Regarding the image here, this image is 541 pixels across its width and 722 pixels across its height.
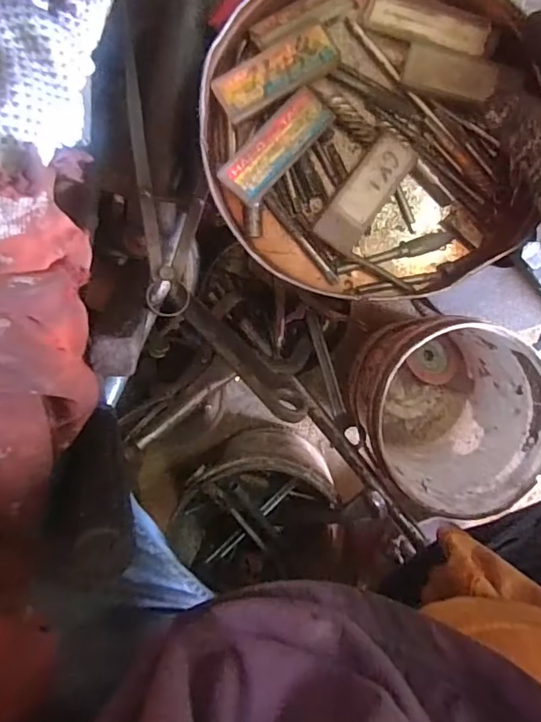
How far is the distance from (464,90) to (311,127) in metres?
0.095

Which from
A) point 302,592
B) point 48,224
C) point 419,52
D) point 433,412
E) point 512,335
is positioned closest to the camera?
point 48,224

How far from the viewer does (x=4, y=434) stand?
25.5 centimetres

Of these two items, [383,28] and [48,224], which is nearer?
[48,224]

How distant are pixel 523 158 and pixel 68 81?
0.738 feet

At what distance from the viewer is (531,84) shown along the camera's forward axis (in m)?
0.268

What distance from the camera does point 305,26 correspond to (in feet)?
0.857

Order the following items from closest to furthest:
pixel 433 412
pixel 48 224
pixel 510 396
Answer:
pixel 48 224 < pixel 510 396 < pixel 433 412

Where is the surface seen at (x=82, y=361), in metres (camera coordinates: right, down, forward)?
(-0.102, -0.003, 0.293)

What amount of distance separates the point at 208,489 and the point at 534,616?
0.320 meters

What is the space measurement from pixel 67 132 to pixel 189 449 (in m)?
0.533

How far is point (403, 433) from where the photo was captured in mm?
696

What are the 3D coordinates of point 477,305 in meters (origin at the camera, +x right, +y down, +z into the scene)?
(0.255, -0.071, 0.595)

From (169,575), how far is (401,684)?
7.97 inches

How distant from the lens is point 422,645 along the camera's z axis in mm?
276

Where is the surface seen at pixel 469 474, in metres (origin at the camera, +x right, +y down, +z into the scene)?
(0.232, 0.123, 0.600)

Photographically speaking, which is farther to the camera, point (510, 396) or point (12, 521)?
point (510, 396)

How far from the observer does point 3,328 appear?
0.237 metres

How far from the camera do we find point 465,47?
270 mm

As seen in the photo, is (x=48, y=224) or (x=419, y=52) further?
(x=419, y=52)

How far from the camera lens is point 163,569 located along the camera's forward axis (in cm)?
40.2

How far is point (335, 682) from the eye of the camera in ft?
0.827

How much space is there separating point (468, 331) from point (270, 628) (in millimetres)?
433
